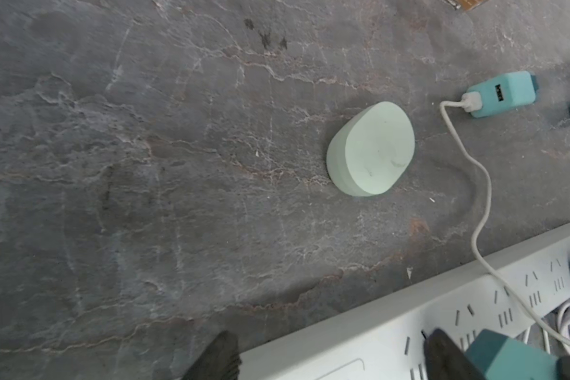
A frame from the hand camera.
### The pale green headset case seen at column 370, row 147 vs. the spare charger: which is farther from the gripper fingertips?
spare charger

### Left or right: which way does the spare charger travel to reach the power strip in this shot?
left

### does moving the spare charger to the power strip mean bringing it closer to the camera or farther from the camera?
closer

### Looking at the frame, which way is the power strip from the pale green headset case seen at column 370, row 147, up or down?
down

